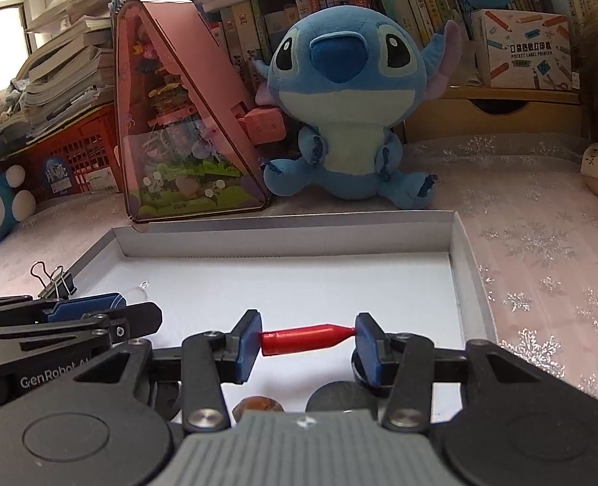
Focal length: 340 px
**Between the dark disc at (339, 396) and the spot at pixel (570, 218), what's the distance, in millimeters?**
248 millimeters.

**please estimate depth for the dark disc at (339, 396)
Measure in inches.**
5.8 inches.

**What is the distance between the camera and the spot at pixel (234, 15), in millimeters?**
364 millimeters.

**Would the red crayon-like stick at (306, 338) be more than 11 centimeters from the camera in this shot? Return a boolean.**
True

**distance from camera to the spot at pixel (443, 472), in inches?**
1.6 inches.

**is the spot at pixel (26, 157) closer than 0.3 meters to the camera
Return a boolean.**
False

